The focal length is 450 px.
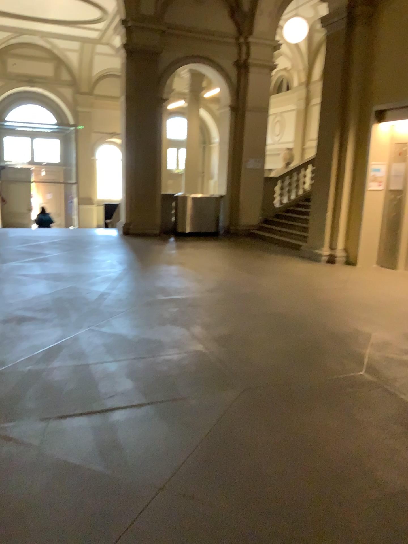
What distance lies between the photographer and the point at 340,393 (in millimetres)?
3152

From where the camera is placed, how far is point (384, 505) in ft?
6.75

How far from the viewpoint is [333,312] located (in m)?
4.97

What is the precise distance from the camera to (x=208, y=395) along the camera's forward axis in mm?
3029

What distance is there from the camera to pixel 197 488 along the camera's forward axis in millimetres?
2111

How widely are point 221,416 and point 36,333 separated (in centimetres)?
208

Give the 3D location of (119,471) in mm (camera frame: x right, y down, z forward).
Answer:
(-419, 983, 2219)

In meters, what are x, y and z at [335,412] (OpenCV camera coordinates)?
(0.83, 0.90, 2.88)

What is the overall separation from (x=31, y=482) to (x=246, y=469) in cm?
102

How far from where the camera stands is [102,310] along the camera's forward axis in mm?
4773

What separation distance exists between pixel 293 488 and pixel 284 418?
64cm

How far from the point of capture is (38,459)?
229cm

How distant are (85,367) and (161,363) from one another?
573 millimetres

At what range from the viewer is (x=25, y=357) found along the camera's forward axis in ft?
11.6

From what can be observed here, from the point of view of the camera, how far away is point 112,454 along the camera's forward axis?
235cm

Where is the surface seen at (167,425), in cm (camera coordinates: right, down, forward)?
(-22, 90, 265)
